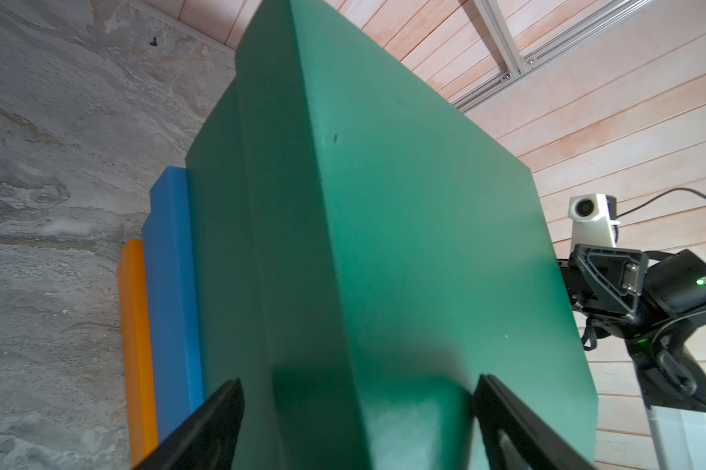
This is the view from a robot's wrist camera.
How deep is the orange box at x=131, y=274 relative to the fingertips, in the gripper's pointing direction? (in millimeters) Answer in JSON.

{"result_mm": 128}

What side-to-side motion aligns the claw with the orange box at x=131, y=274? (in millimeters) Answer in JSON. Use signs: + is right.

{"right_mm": -195}

